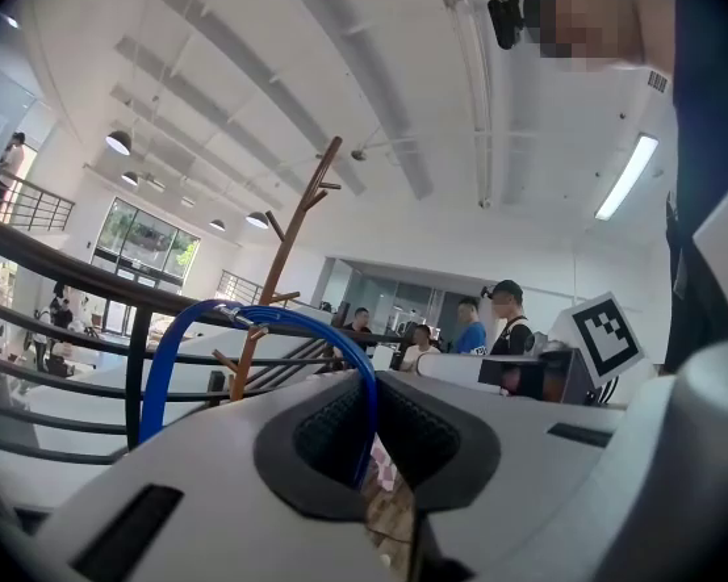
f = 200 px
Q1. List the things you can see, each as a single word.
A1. Strap, stand, railing, lamps, windows, people, marker, gripper

Q2. Distance, the strap @ (187, 323) to the spot at (553, 301)? A rough figure will do. Reply in plain English.
A2. Somewhere around 3.3 meters.

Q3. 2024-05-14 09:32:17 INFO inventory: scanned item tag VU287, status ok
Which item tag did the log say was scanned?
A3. The log says item tag VU287 was scanned.

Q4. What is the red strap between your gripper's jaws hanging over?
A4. The strap is blue, not red; it's over a wooden peg.

Q5. Compute the depth of the strap @ (187, 323) in camera coordinates. A rough figure will do. Reply in plain English.
A5. Somewhere near 0.1 meters.

Q6. Can you tell how far the spot at (310, 238) is from the camera? A rough figure will do. Reply in plain English.
A6. The spot at (310, 238) sits about 4.6 meters away.

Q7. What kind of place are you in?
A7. A bright indoor space with white walls and railings.

